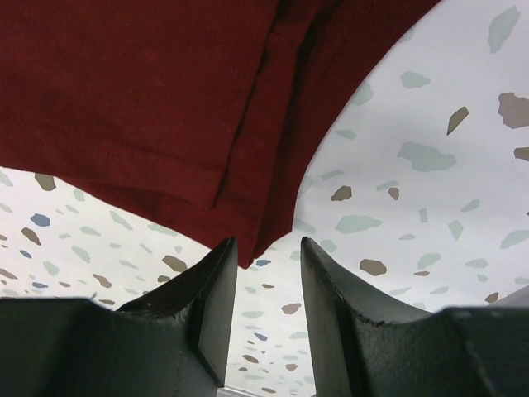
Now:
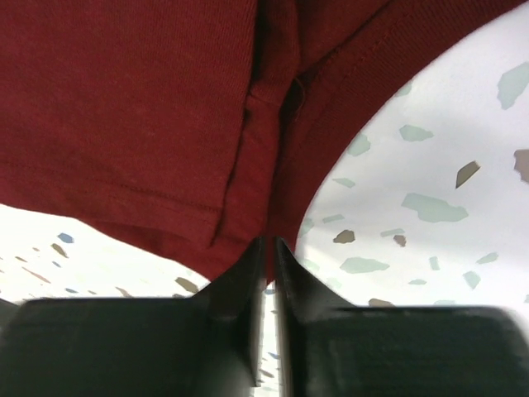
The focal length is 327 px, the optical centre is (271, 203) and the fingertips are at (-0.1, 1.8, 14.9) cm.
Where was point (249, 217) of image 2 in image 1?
[254, 172]
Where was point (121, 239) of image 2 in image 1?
[116, 204]
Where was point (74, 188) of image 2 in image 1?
[71, 145]
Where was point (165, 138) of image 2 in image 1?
[174, 88]
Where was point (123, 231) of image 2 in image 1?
[119, 196]
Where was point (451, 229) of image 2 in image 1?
[441, 178]
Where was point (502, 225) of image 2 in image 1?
[485, 171]
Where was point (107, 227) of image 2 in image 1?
[102, 191]
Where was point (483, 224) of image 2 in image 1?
[469, 171]
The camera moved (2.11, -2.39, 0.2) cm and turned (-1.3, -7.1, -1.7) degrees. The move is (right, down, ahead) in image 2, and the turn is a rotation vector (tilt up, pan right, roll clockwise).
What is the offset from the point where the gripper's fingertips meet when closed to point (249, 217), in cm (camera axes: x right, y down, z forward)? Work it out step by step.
Match in image 1: (254, 172)
Lens distortion: small
Corrected for the turn = (254, 172) rotated by (1.3, 7.1, 1.7) degrees = (296, 165)
Disparity in y = 165 - 217 = -52 px
Pixels from centre = 165 - 203 = -38 px
Depth = (focal length × move down - pixels from centre × move ahead) / disparity = (327 × (-2.39) - (-38) × 0.2) / (-52) = (-781.53 - (-7.6)) / (-52) = -773.93 / (-52) = 14.9 cm
Right of the camera = (x - centre x) × depth / focal length = (249 - 271) × 14.9 / 327 = -1.0 cm
Down from the camera = (y - centre y) × depth / focal length = (217 - 203) × 14.9 / 327 = 0.6 cm
From the fingertips = (right, down, depth) - fingertips = (-1.0, 0.6, 14.9) - (-0.1, 1.8, 14.9) = (-0.9, -1.2, 0.0) cm
Between the fingers? maybe
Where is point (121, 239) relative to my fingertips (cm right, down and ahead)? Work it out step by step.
Match in image 1: (116, 204)
Lens distortion: small
Corrected for the turn = (116, 204) rotated by (1.3, 7.1, 1.7) degrees = (163, 193)
Disparity in y = 193 - 239 = -46 px
Pixels from centre = 193 - 203 = -10 px
Depth = (focal length × move down - pixels from centre × move ahead) / disparity = (327 × (-2.39) - (-10) × 0.2) / (-46) = (-781.53 - (-2)) / (-46) = -779.53 / (-46) = 16.9 cm
Right of the camera = (x - centre x) × depth / focal length = (121 - 271) × 16.9 / 327 = -7.8 cm
Down from the camera = (y - centre y) × depth / focal length = (239 - 203) × 16.9 / 327 = 1.9 cm
From the fingertips = (right, down, depth) - fingertips = (-7.8, 1.9, 16.9) - (-0.1, 1.8, 14.9) = (-7.7, 0.1, 2.0) cm
Between the fingers? no
